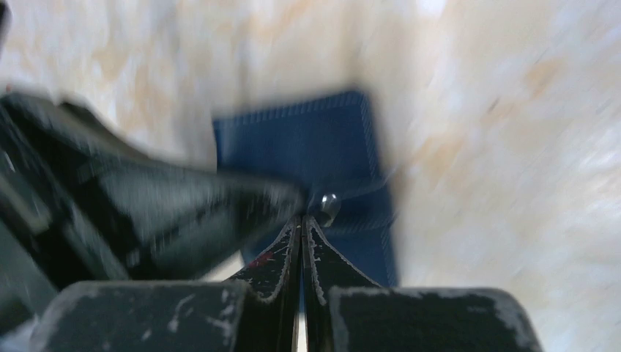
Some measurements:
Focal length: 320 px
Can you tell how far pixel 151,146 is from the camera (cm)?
About 22.3 centimeters
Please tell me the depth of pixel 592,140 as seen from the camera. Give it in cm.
About 11.9 centimeters
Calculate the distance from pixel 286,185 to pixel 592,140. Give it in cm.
About 12.3 centimeters
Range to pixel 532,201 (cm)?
About 13.0 centimeters
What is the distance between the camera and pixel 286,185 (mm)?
About 147 millimeters
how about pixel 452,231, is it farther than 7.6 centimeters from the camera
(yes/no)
Yes
